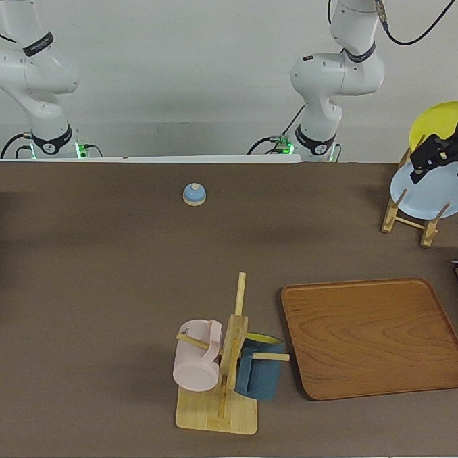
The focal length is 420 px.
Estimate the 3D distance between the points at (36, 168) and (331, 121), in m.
0.88
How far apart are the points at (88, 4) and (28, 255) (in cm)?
96.5
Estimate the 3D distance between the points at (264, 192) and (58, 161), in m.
0.62
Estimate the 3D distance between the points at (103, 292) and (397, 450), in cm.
68.8
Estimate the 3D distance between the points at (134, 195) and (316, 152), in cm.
60.0
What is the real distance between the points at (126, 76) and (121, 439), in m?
1.38
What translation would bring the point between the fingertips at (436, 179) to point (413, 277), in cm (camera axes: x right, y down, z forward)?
9.7, 20.1, 25.3
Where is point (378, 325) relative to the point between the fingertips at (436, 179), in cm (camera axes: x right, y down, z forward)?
-2.3, 30.5, 17.8
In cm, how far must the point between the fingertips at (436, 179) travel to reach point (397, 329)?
35.9
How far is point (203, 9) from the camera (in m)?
1.49
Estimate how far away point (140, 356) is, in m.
0.90
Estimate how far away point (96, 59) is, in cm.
162.2
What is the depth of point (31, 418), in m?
0.82
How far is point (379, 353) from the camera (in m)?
0.90
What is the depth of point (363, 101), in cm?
184.5
